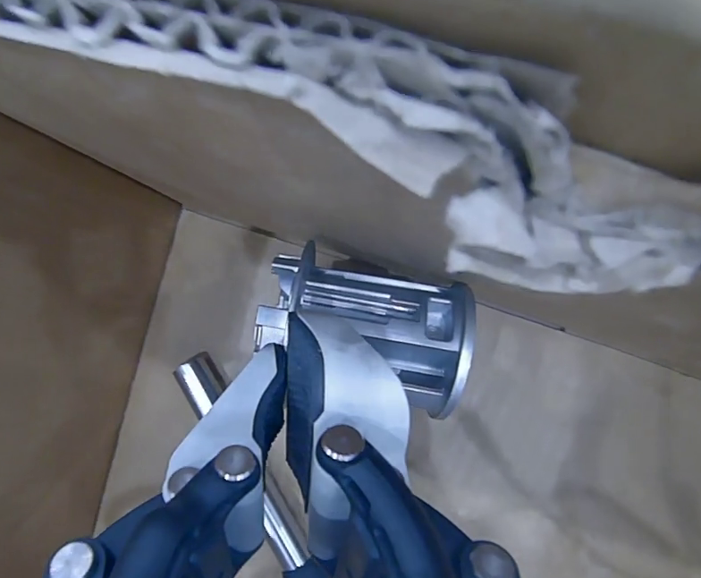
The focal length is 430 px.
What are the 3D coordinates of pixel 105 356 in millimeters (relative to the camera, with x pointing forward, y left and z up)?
(176, 107, -31)

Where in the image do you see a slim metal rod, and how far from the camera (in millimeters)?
(198,377), 182 millimeters

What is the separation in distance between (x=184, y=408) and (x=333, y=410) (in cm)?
13.4

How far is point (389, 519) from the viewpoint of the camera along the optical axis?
0.072 m

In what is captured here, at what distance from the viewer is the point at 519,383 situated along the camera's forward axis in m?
0.191

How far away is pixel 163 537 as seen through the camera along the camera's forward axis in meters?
0.067

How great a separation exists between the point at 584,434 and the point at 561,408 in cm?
1.4

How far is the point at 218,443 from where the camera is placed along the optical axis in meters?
0.090

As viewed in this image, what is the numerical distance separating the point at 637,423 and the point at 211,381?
0.181 metres

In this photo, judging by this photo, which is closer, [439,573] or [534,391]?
[439,573]

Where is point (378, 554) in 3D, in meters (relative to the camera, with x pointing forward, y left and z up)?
(0.071, -0.005, -0.046)

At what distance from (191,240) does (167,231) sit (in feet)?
0.038

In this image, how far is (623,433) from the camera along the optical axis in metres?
0.185

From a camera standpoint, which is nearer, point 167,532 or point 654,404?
point 167,532

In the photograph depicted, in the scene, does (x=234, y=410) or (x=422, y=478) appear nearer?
(x=234, y=410)

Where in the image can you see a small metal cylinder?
(406, 335)

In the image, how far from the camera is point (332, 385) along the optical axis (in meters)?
0.096

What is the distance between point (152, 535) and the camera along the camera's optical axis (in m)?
0.067

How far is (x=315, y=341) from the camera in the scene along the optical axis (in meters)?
0.105
